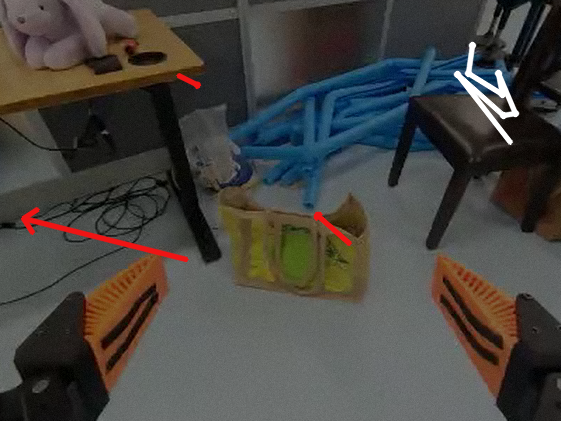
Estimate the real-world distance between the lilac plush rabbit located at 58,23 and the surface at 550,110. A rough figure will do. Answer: Approx. 248 cm
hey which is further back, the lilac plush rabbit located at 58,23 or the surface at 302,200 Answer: The surface at 302,200
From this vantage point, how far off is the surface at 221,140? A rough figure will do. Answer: Approx. 139 cm
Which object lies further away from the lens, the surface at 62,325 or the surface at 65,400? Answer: The surface at 62,325
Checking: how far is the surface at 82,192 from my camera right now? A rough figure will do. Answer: Approx. 152 cm
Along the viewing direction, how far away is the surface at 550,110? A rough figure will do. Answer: Approx. 195 cm
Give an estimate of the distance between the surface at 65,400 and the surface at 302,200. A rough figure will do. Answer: Approx. 140 cm
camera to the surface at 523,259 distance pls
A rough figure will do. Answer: Approx. 123 cm
